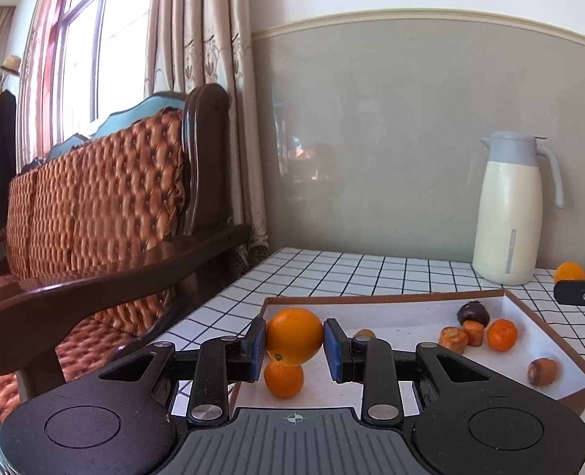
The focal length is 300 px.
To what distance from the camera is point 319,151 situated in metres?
0.679

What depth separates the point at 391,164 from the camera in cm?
62.0

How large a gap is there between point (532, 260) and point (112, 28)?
71.06 inches

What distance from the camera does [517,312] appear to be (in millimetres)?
301

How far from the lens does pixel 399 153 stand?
1.994 feet

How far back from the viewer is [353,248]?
69.9 cm

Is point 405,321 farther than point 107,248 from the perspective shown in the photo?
No

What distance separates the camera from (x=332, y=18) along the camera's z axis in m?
0.574

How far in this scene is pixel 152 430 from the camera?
4.8cm

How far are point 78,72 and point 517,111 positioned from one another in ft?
6.931

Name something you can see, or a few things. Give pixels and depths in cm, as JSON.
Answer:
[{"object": "shallow brown box", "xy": [384, 300], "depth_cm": 35.0}, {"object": "dark fruit", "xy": [473, 314], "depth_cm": 31.3}, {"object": "small tangerine", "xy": [283, 379], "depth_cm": 24.3}]

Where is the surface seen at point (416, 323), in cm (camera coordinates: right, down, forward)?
(15.7, 10.8, 34.6)

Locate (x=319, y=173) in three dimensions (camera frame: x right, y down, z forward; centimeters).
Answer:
(6.3, -14.9, 69.1)

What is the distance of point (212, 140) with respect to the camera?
631 millimetres

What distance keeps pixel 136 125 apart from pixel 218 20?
13.58 inches

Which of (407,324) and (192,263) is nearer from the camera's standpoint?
(407,324)

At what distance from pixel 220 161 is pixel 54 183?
0.755 metres

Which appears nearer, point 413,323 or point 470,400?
point 470,400
